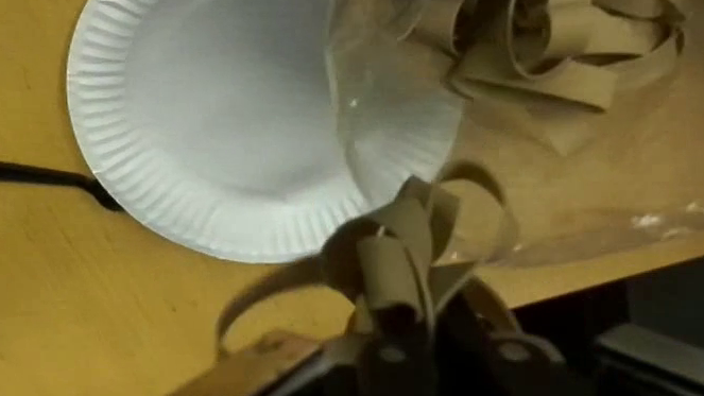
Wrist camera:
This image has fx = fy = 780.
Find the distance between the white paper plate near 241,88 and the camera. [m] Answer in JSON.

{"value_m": 0.458}

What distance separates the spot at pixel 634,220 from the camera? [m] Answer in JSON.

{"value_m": 0.518}

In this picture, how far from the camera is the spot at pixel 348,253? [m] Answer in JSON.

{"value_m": 0.165}

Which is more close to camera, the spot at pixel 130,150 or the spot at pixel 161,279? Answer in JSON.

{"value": "spot at pixel 130,150"}

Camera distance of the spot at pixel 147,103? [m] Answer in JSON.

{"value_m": 0.456}

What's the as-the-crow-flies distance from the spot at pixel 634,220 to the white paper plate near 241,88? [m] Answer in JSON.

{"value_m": 0.264}

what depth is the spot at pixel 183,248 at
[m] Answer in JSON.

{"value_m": 0.521}

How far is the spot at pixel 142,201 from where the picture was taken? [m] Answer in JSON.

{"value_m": 0.481}

